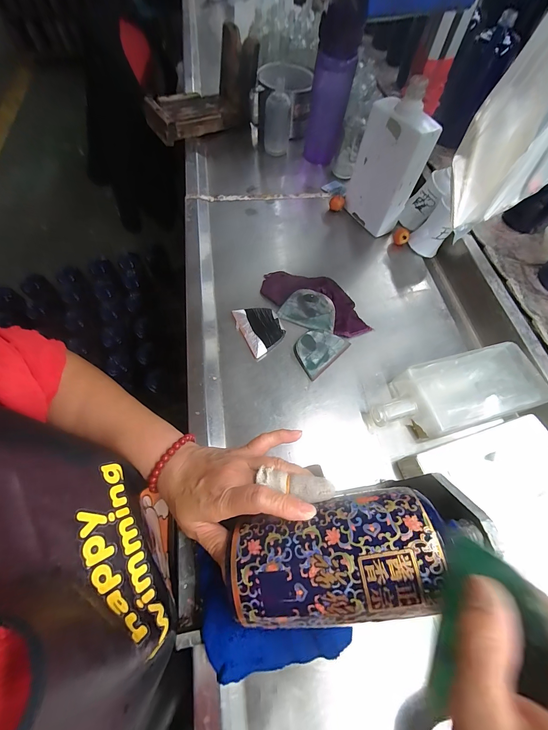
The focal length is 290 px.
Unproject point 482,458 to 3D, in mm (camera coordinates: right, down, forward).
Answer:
(231, 104, 330)

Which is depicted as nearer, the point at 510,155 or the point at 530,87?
the point at 530,87

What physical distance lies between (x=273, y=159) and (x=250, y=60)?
19.9 centimetres

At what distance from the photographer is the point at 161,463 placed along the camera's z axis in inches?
11.10

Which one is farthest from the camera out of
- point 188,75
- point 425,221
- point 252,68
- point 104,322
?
point 188,75

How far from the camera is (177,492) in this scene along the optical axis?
26.4cm

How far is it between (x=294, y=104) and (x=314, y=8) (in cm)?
39.5

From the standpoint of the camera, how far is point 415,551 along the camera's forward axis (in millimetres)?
200

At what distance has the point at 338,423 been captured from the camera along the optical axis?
15.19 inches

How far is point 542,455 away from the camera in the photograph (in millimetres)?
337

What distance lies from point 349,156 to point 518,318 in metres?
0.46

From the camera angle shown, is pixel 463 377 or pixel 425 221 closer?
pixel 463 377

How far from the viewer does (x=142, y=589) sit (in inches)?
8.79

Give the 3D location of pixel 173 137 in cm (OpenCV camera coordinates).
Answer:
(-20.9, -47.4, 60.6)

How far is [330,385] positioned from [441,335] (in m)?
0.21

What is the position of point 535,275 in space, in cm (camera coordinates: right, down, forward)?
(43.5, -14.8, 49.3)

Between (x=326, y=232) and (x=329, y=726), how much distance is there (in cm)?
66.5

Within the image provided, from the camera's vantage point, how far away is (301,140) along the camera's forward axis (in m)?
0.67

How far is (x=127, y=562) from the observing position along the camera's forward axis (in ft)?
0.73

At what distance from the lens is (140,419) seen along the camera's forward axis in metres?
0.31

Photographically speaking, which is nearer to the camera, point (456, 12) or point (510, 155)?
point (510, 155)

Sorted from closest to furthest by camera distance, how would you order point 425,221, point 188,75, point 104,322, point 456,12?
point 456,12 < point 425,221 < point 104,322 < point 188,75

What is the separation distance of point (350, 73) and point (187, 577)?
0.78m
